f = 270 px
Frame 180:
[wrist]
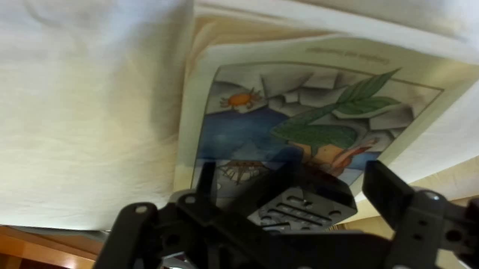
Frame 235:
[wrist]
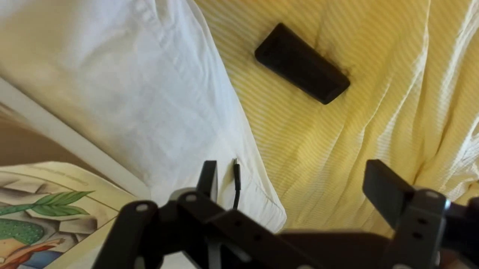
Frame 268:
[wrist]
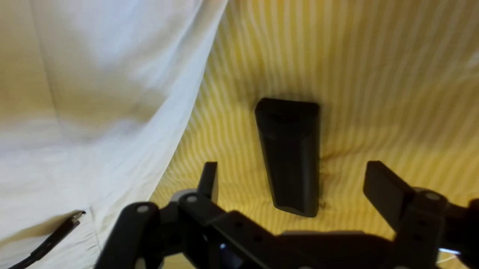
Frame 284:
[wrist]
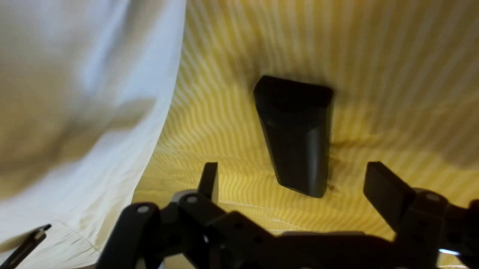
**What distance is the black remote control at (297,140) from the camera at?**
Roughly 20.5 cm from the viewpoint.

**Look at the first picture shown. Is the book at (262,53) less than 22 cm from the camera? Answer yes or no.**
Yes.

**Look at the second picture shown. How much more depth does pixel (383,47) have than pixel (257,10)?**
Pixel (383,47) sits 8.0 cm further back.

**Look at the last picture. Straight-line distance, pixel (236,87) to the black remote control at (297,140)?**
6.0 cm

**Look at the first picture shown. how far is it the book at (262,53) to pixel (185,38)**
Somewhere around 2.9 cm.

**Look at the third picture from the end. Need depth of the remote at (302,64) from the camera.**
It's 37.0 cm away.

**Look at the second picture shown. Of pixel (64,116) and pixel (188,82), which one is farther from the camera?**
Pixel (188,82) is farther.

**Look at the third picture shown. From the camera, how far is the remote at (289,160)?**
It's about 25.5 cm away.

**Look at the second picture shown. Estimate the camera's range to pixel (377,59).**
Somewhere near 40.9 cm.

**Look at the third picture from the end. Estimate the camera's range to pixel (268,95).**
Approximately 40.3 cm.

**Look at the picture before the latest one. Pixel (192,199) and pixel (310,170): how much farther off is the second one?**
It's 14.4 cm farther away.

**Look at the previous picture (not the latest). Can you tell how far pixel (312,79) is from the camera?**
Looks like 20.4 cm.

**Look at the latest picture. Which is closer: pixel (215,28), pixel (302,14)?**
Pixel (302,14) is closer.

